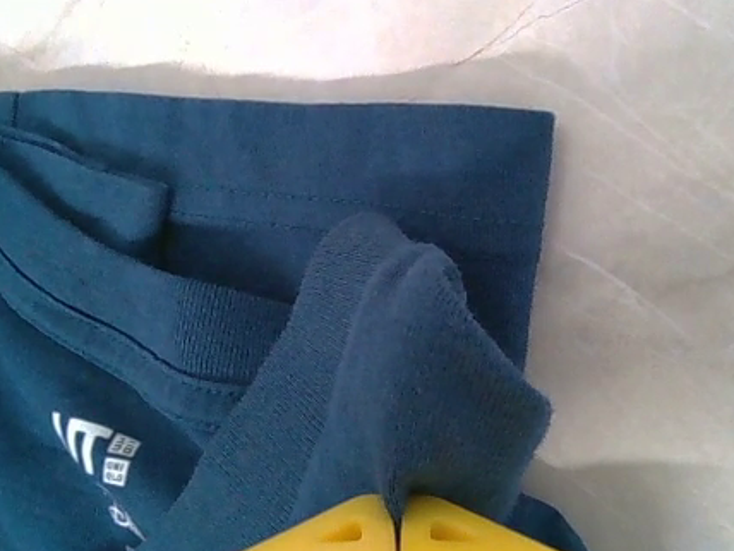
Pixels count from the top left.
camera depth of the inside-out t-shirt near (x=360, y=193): 0.136 metres
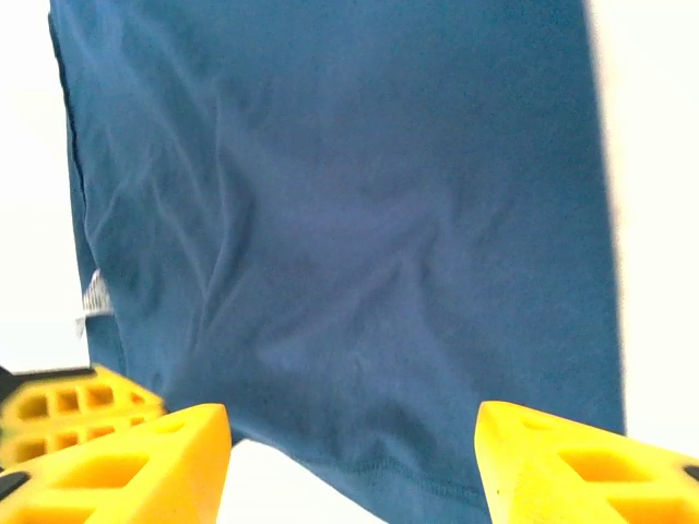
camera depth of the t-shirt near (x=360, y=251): 0.207 metres
